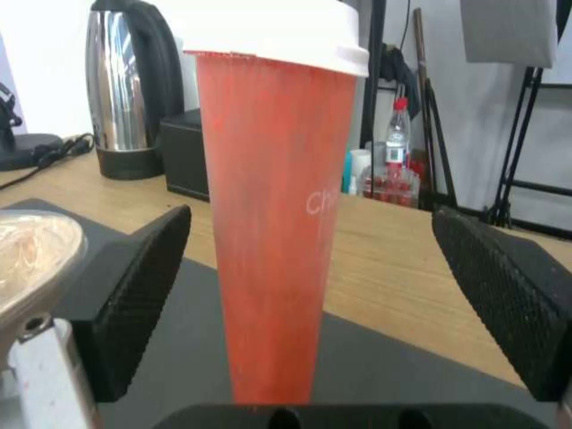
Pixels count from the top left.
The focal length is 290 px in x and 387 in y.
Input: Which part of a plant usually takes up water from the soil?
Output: The roots usually take up water from the soil.
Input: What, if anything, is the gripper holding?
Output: The gripper isn't holding anything; its jaws are open.
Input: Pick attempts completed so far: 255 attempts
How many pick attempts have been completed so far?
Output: So far, 255 pick attempts have been completed.
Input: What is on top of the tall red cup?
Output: A white lid is on top of the red cup.
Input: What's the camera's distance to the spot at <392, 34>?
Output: 2198 mm
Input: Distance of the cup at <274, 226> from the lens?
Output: 137 mm
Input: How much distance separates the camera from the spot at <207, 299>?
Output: 297 mm
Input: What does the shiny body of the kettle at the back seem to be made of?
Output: The kettle's shiny body seems to be made of metal.
